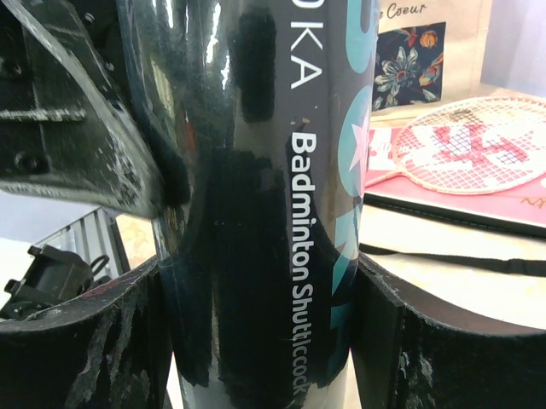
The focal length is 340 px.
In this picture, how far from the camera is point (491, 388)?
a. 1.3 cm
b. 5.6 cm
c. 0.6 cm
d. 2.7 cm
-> b
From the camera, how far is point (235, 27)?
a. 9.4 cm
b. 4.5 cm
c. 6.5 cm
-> c
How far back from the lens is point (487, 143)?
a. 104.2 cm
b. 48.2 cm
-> b
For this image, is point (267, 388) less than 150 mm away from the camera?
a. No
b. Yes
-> b
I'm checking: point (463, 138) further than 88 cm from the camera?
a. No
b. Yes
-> a
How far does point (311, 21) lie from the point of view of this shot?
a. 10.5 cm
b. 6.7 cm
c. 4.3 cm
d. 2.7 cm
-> b
